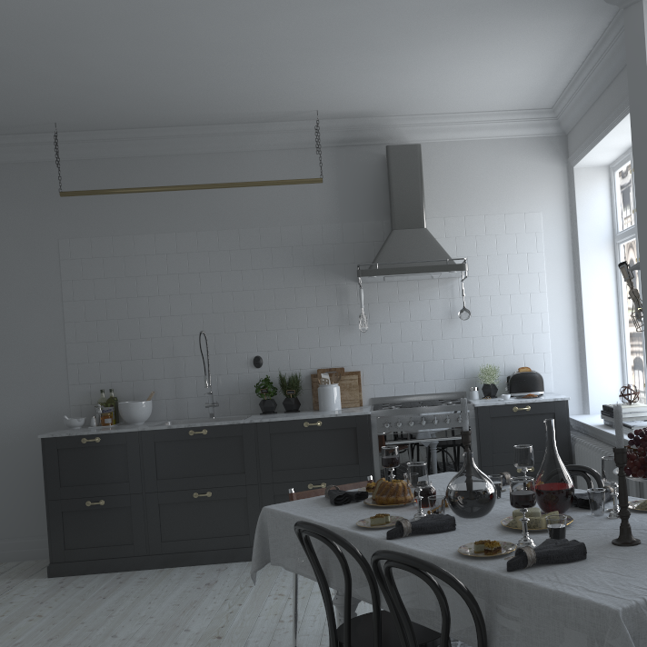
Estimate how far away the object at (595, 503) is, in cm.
292.2
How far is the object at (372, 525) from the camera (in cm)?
301.0
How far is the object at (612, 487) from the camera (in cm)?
287.7
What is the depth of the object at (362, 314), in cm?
646.8
